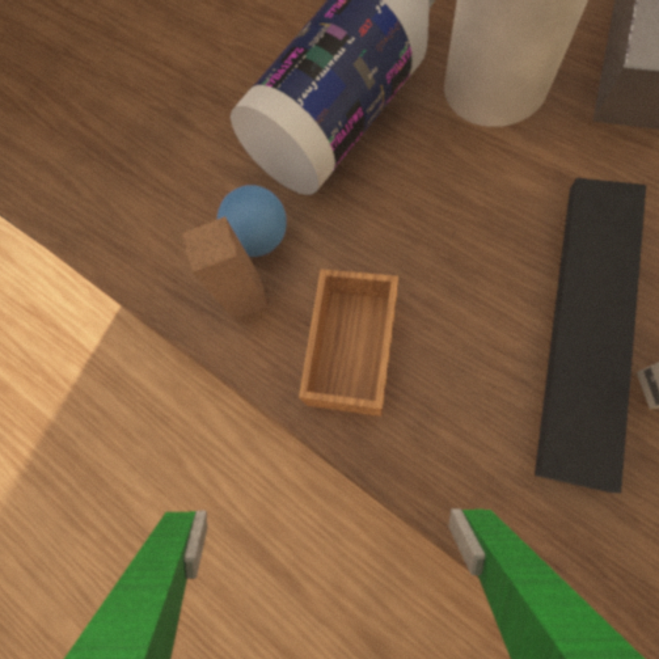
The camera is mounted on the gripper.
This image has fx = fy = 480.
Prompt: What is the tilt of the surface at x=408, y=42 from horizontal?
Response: Around 66°.

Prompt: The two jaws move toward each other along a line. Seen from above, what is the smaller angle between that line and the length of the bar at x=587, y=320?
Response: Around 76°.

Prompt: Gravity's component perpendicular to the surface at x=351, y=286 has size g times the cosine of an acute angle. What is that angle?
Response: Around 90°.

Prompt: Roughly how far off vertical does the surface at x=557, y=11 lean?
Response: Around 0°.

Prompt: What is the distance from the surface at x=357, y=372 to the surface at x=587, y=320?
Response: Around 0.12 m.

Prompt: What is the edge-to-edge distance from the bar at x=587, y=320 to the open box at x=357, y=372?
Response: Around 0.08 m.

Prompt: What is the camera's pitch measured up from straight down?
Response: Around 19°.

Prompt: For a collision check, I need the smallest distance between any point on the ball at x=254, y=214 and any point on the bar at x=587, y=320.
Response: Around 0.15 m.

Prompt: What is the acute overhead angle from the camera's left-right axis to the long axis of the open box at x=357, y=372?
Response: Around 81°.

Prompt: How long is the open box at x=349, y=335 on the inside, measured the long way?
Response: Around 0.06 m.

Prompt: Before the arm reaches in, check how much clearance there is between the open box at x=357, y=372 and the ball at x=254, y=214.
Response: Around 0.03 m.

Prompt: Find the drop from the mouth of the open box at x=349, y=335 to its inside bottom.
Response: Around 0.02 m.

